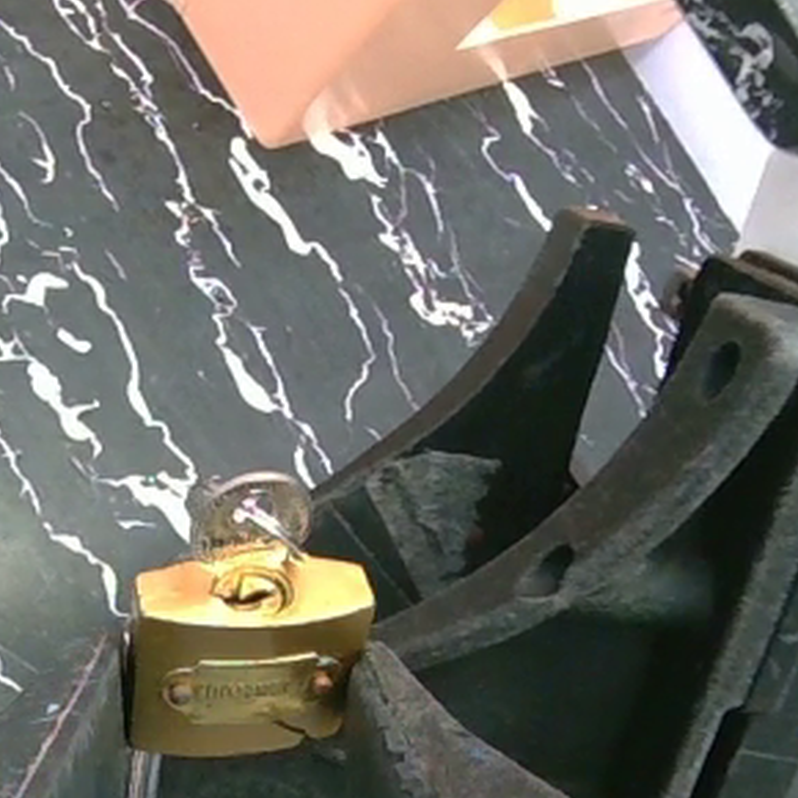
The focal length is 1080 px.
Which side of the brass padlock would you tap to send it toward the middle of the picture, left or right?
Left.
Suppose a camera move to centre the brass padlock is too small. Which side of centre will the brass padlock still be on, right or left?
Left.
